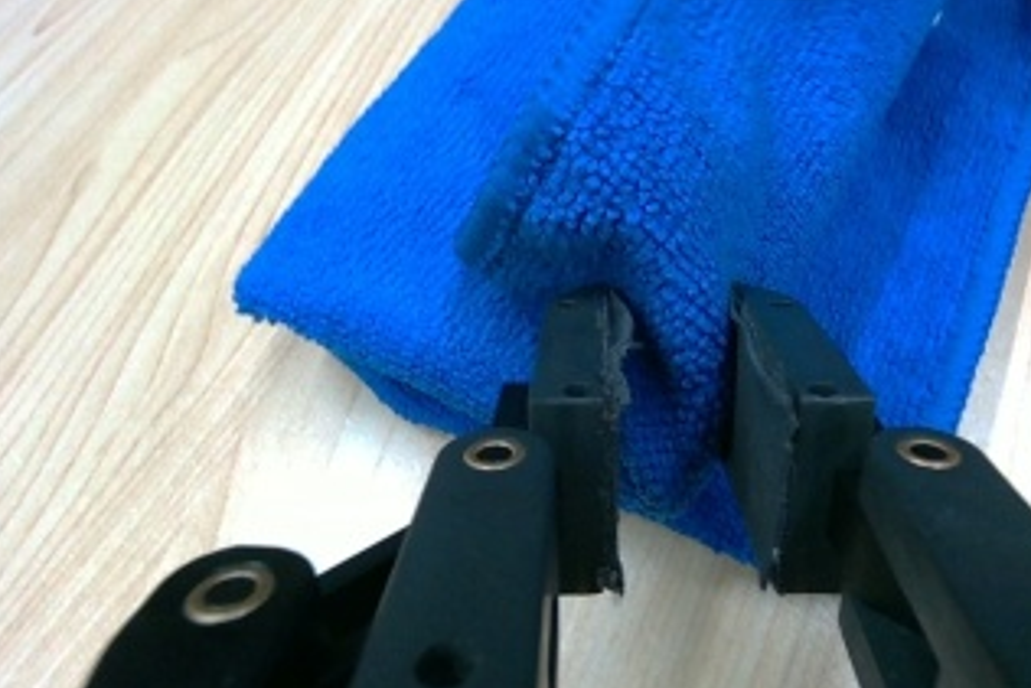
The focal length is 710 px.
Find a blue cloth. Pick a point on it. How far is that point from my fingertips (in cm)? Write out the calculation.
Where the fingertips would meet: pixel (683, 378), depth ≈ 11.2 cm
Blue cloth: pixel (663, 135), depth ≈ 9.6 cm
Ahead = object depth − fingertip depth = 9.6 − 11.2 = -1.6 cm
Right of the fingertips ≈ -0.4 cm
Down from the fingertips ≈ -3.3 cm
Distance = √(ahead² + right² + down²) = √((-1.6)² + (-0.4)² + (-3.3)²) = 3.7 cm
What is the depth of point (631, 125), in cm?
9.4
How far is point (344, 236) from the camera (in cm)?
12.7
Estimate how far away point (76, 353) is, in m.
0.17
